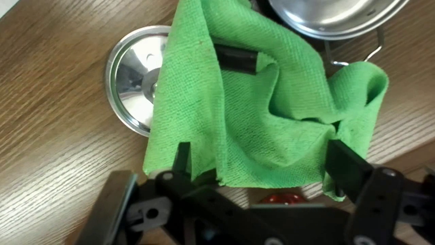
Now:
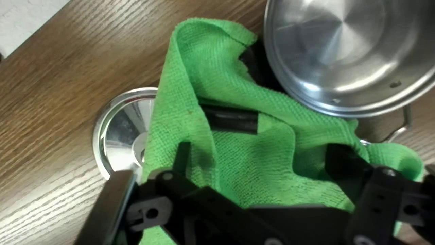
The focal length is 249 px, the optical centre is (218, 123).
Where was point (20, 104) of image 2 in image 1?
[34, 46]
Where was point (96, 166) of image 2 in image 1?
[109, 106]
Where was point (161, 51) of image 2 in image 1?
out of view
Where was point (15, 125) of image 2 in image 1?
[29, 68]
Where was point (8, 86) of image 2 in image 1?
[21, 29]
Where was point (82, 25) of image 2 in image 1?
out of view
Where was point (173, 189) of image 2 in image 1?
on the gripper
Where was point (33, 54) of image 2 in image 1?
out of view
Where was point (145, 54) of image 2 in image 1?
out of view
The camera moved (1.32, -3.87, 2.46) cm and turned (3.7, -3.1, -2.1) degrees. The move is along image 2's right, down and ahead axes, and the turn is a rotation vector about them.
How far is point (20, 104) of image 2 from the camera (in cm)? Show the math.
Same point in image 1: (34, 46)
Lens distortion: small
Without the rotation = (34, 46) rotated by (-3.7, 3.1, 2.1) degrees = (60, 60)
Parallax in y = 60 - 104 = -44 px
Pixels from centre = 60 - 123 = -63 px
Depth = (focal length * move down - pixels from centre * move ahead) / parallax = (249 * (-3.87) - (-63) * 2.46) / (-44) = (-963.63 - (-154.98)) / (-44) = -808.65 / (-44) = 18.4 cm
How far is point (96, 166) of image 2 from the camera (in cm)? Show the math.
Same point in image 1: (109, 106)
Lens distortion: small
Without the rotation = (109, 106) rotated by (-3.7, 3.1, 2.1) degrees = (125, 119)
Parallax in y = 119 - 166 = -47 px
Pixels from centre = 119 - 123 = -4 px
Depth = (focal length * move down - pixels from centre * move ahead) / parallax = (249 * (-3.87) - (-4) * 2.46) / (-47) = (-963.63 - (-9.84)) / (-47) = -953.79 / (-47) = 20.3 cm
